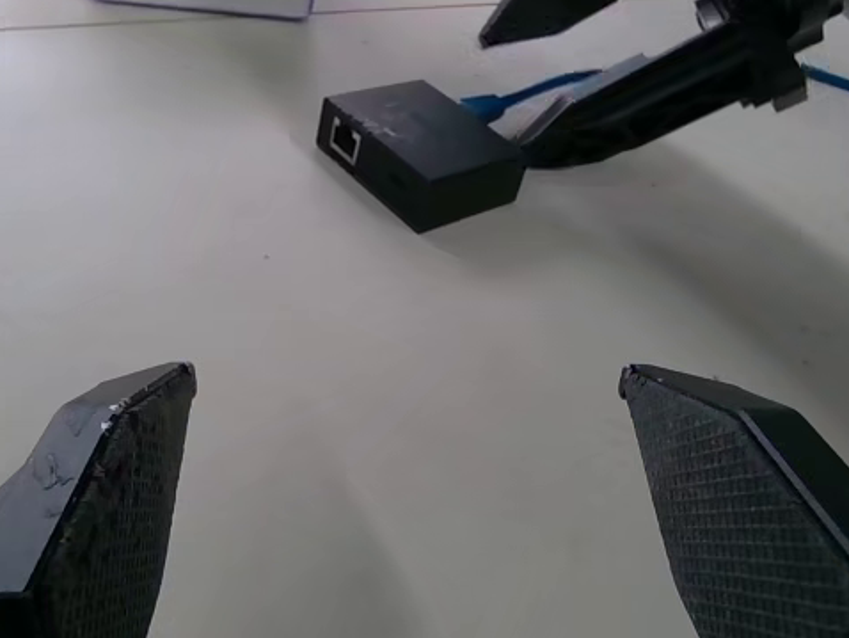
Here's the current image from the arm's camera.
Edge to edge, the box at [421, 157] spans 6.2 cm.
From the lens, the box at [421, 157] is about 21.1 cm away.
